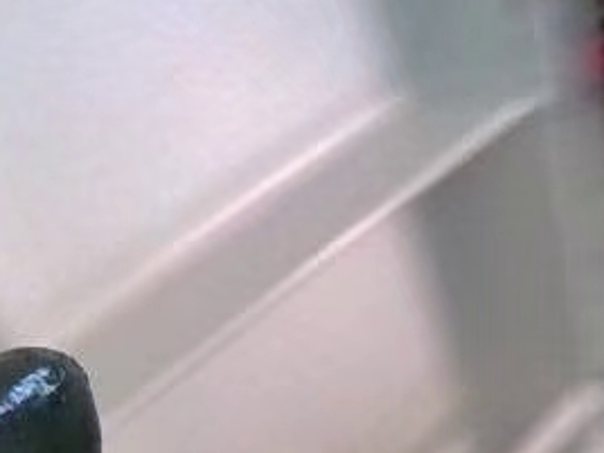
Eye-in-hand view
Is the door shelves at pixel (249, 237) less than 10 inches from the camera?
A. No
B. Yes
A
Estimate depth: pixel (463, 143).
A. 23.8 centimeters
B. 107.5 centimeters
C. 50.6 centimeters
C
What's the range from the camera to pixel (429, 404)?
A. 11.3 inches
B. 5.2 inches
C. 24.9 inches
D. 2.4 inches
C
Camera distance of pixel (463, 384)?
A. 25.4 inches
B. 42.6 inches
A
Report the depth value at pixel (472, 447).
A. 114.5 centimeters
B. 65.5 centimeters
B
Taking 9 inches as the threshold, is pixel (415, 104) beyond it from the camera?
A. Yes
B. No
A
